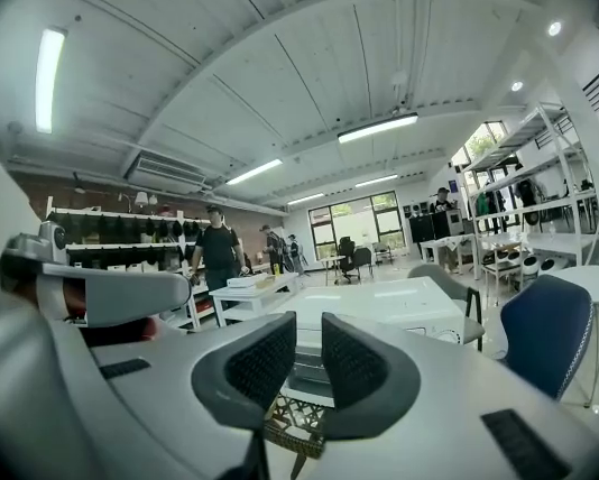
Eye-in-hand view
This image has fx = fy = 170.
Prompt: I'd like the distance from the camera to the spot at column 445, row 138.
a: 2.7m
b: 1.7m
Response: a

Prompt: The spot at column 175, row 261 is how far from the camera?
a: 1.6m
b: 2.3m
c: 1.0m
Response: b

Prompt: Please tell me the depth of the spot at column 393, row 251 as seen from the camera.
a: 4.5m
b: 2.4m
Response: a

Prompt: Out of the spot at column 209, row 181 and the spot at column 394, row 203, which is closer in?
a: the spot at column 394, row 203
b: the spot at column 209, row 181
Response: b

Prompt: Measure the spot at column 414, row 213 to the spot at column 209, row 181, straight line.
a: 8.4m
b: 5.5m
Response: b

